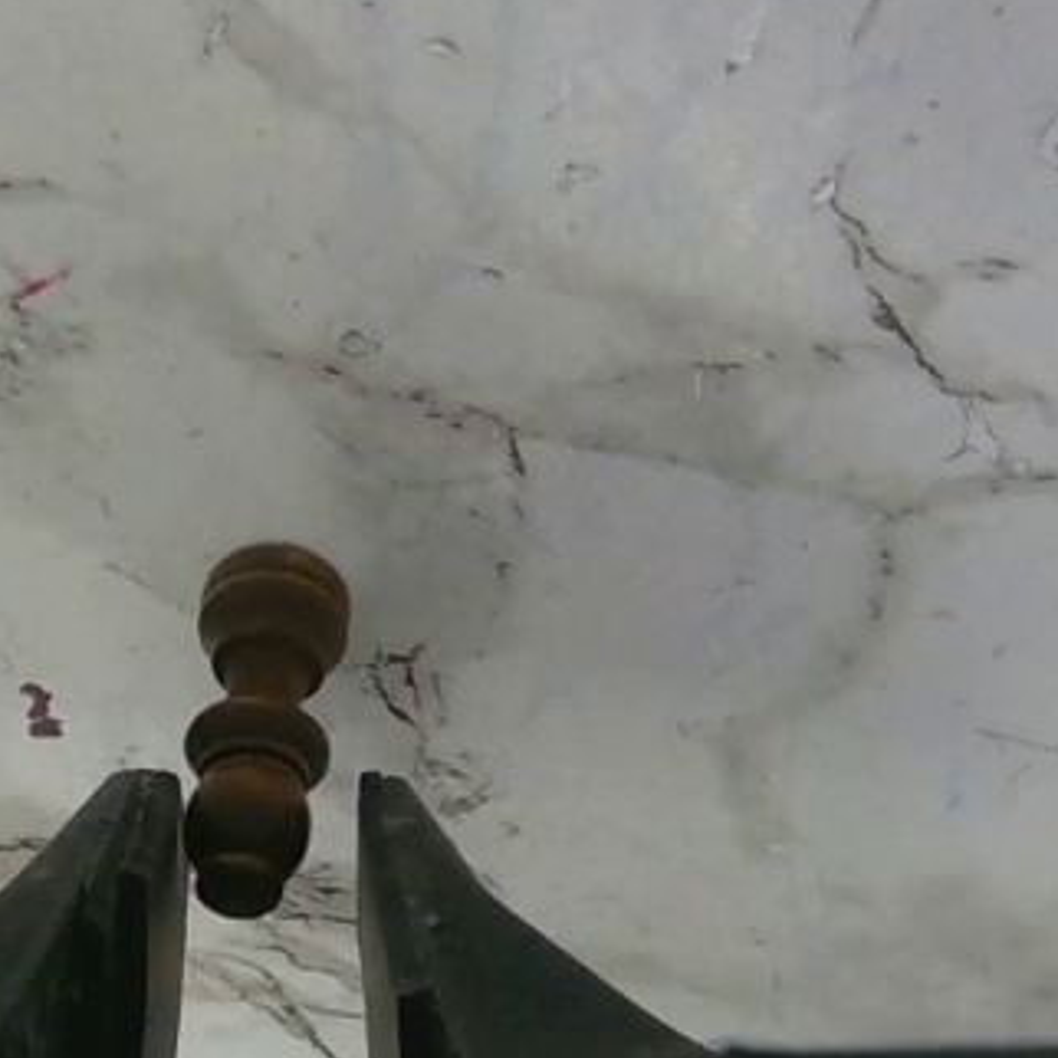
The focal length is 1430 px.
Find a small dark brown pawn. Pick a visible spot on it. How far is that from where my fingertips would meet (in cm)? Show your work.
Where the fingertips would meet: pixel (266, 802), depth ≈ 14.9 cm
Small dark brown pawn: pixel (274, 593), depth ≈ 15.7 cm
Forward = object depth − fingertip depth = 15.7 − 14.9 = 0.8 cm
Right of the fingertips ≈ 0.1 cm
Down from the fingertips ≈ -2.2 cm
Total distance = √(forward² + right² + down²) = √(0.8² + 0.1² + (-2.2)²) = 2.3 cm
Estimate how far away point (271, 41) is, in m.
0.13
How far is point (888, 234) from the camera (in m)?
0.13
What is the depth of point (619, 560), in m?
0.16
